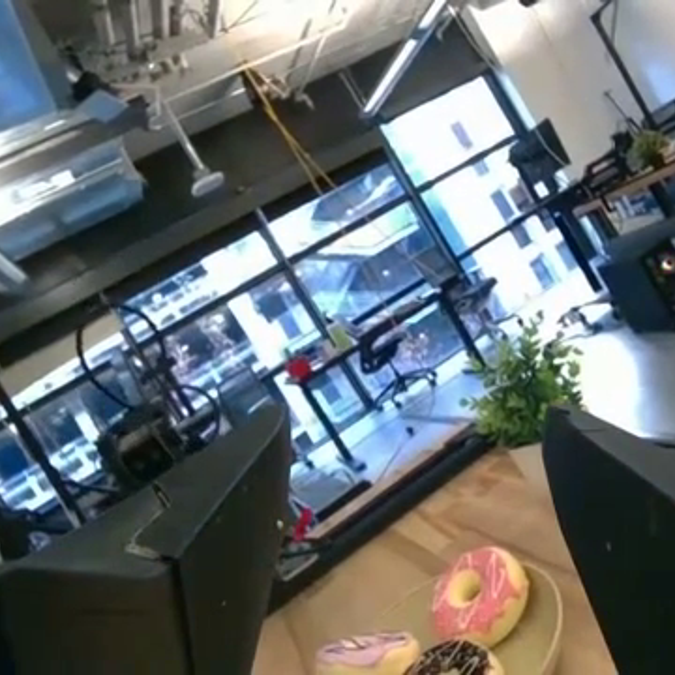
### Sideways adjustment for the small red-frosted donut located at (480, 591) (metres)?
right: 0.070 metres

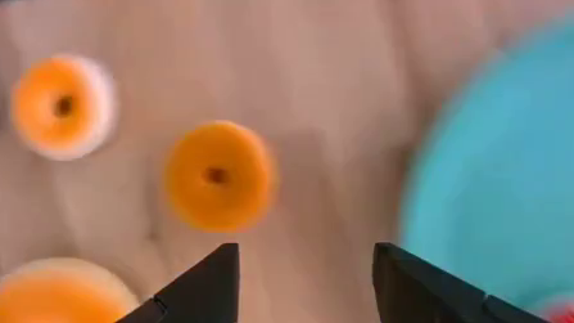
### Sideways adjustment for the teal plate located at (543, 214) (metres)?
right: 0.106 metres

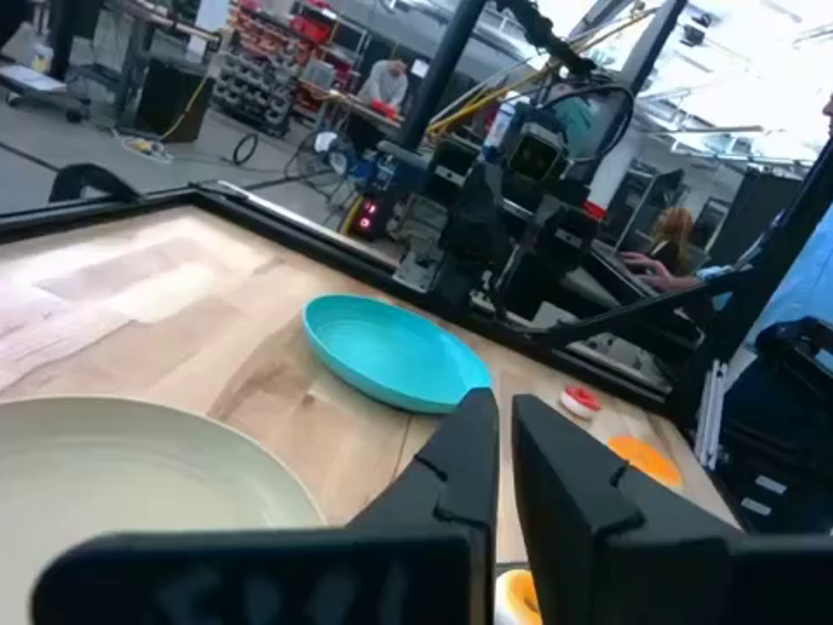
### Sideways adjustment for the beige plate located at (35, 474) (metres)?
left: 0.193 metres

